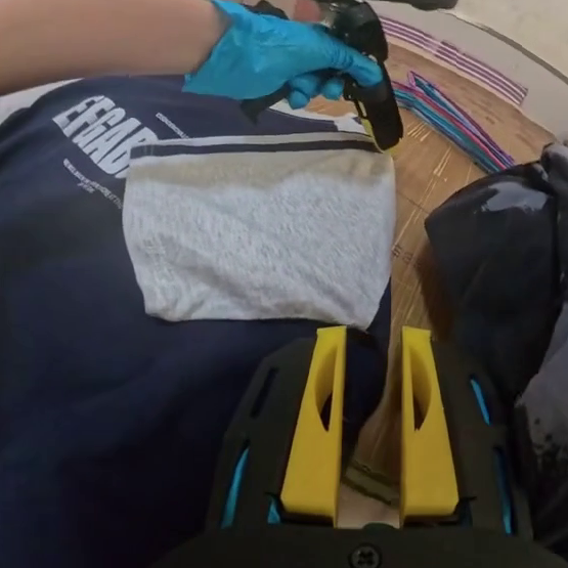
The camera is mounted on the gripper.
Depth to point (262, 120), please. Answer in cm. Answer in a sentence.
I'd estimate 30.6 cm.

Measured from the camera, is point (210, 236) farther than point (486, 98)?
no

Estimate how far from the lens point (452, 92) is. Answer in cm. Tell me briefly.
Somewhere near 79.6 cm.

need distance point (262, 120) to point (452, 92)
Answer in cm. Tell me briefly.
Roughly 92.2 cm in a straight line.

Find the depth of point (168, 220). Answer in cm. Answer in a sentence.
The depth is 19.7 cm.

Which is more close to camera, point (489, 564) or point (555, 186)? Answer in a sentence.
Point (489, 564) is the nearer one.

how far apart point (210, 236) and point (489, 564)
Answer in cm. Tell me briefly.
Looks like 20.3 cm.

